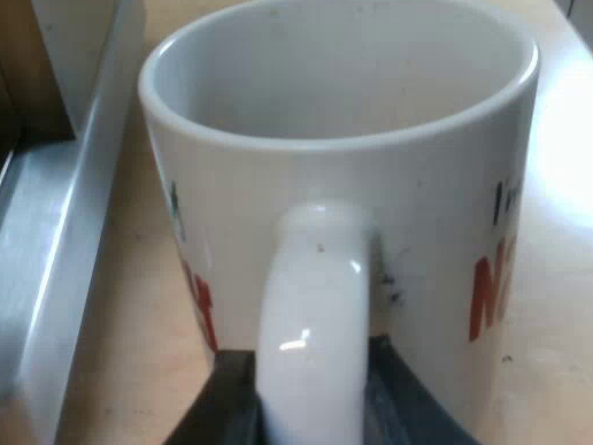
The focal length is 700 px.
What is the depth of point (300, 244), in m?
0.12
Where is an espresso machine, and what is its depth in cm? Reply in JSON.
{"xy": [31, 32], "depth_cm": 24.8}
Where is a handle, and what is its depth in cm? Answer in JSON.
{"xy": [313, 337], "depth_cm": 9.9}
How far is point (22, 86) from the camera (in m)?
0.26
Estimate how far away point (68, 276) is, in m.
0.24
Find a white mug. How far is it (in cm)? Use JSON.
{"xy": [305, 231], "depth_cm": 11.9}
